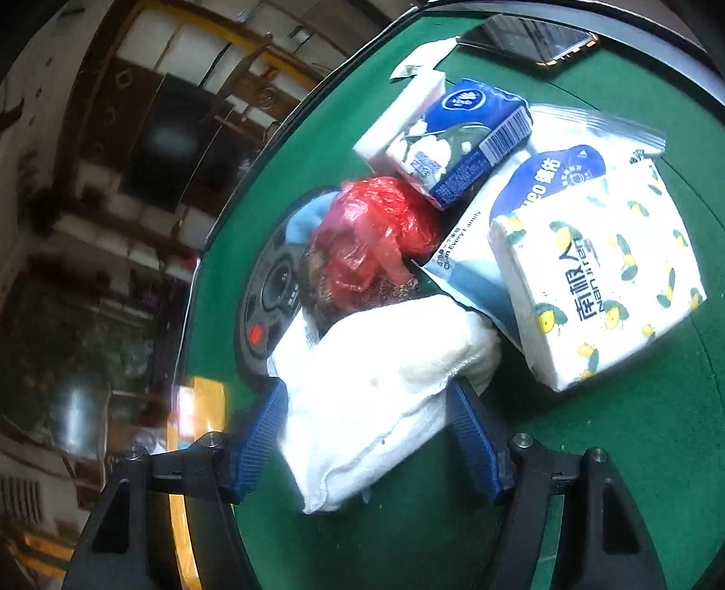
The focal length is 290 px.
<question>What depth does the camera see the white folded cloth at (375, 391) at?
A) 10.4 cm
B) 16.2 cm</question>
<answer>A</answer>
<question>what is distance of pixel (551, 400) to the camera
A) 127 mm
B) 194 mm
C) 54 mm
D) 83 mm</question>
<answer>D</answer>
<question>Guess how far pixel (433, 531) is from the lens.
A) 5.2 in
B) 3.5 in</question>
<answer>B</answer>
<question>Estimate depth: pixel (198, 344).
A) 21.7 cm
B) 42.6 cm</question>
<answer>B</answer>
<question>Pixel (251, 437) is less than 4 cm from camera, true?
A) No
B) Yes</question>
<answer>A</answer>
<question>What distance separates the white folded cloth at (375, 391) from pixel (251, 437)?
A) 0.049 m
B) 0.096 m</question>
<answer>A</answer>
